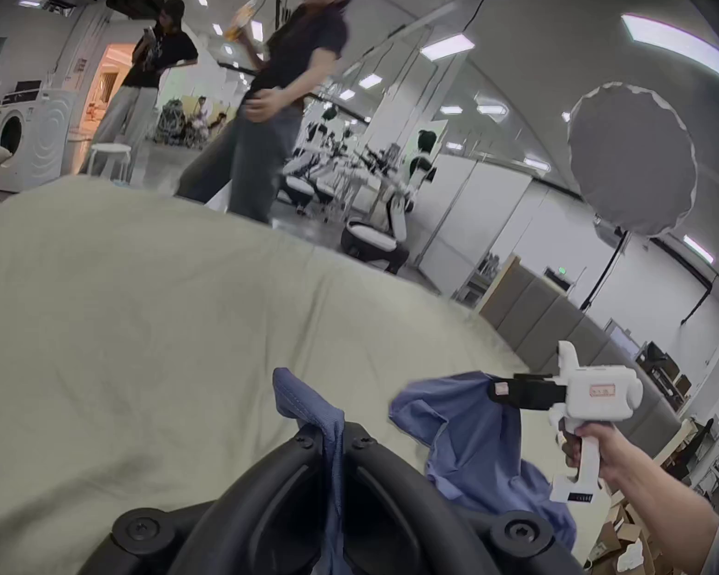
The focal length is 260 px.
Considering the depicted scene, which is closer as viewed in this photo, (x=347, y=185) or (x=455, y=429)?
(x=455, y=429)

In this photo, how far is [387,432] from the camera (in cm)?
33.5

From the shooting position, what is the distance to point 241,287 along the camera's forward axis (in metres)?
0.466

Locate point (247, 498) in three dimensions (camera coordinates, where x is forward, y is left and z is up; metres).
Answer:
(0.053, 0.031, -0.060)

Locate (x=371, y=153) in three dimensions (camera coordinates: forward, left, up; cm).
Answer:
(225.4, -13.3, 124.4)

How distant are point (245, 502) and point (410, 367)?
505mm

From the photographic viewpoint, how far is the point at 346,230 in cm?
272.8

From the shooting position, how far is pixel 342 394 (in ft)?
1.184

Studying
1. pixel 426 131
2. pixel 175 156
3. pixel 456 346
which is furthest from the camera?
pixel 175 156

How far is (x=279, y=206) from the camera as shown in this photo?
3314 millimetres

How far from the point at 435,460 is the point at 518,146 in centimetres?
994.2

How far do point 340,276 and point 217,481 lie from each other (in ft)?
2.111

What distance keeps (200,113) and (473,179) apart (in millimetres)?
6252

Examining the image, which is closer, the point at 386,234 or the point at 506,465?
the point at 506,465

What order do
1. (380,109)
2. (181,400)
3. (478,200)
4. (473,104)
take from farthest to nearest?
(473,104)
(380,109)
(478,200)
(181,400)

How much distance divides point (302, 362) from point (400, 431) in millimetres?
181

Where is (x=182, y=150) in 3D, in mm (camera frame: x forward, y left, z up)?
(4478, 3846, 3216)

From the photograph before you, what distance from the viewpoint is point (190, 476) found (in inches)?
6.23

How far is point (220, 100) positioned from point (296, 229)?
5.453 metres

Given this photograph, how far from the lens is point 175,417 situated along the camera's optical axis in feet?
0.656

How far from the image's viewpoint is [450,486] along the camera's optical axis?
0.917 feet

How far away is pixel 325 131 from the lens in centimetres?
334.5
